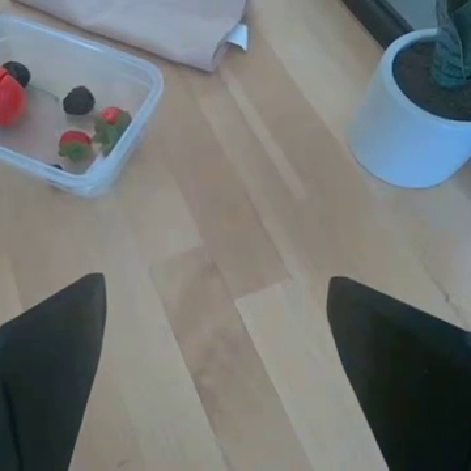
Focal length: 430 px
[request] If this photo were placed immediately to the left of another photo, would the strawberry at (x=75, y=144) be closer to the join than to this photo's outer edge?
[reply] no
[request] Suppose the tupperware was the goal and the gripper had been traveling to the left as the camera sees it. Has it stopped short or overshot?
[reply] stopped short
